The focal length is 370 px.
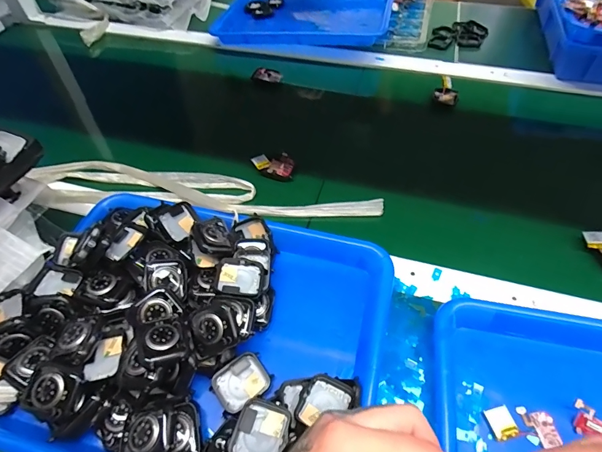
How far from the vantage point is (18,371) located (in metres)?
0.301

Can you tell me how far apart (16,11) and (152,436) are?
905 mm

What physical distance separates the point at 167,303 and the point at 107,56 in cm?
66.8

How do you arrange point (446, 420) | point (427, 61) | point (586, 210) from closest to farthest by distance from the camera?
point (446, 420) → point (427, 61) → point (586, 210)

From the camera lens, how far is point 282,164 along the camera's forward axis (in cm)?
47.2

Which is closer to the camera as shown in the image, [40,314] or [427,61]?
[40,314]

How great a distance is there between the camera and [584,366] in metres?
0.314

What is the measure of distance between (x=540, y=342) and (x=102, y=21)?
35.02 inches

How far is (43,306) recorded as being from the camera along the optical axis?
326 mm

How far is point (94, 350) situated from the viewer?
30.3 centimetres

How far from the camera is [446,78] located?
1.902 ft

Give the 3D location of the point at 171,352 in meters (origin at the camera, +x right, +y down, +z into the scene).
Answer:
(-0.101, 0.098, 0.284)

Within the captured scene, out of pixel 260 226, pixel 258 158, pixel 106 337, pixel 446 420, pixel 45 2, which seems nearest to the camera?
pixel 446 420

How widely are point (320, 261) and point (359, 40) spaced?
45.2 cm

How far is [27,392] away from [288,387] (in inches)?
7.91

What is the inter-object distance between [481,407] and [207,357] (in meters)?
0.229

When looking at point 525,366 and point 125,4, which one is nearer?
point 525,366

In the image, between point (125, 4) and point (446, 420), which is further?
point (125, 4)

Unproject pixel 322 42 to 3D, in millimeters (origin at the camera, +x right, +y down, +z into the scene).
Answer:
(40, -334, 664)

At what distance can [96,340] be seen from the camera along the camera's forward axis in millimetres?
306

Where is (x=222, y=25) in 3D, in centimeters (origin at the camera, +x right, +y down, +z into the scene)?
(-15.3, -39.2, 71.3)

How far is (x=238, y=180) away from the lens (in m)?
0.464

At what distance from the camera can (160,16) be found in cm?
72.0
